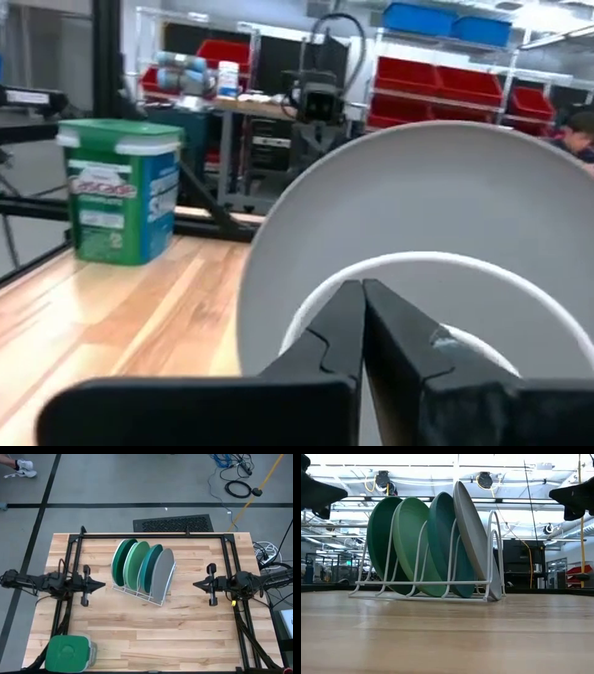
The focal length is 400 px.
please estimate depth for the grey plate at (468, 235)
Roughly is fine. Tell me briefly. Approximately 23 centimetres.
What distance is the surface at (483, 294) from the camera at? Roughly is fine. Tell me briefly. Close to 20 centimetres.
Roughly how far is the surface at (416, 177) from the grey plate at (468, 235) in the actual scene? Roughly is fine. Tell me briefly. I get 5 centimetres.
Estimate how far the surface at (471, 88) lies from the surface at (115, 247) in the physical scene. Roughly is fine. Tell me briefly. Roughly 356 centimetres.
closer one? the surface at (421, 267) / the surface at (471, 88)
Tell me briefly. The surface at (421, 267) is closest.
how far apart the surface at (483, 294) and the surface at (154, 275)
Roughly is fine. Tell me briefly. Close to 48 centimetres.
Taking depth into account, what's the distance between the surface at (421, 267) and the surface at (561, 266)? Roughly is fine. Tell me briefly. Just about 9 centimetres.
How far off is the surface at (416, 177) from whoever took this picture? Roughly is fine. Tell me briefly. Roughly 24 centimetres.
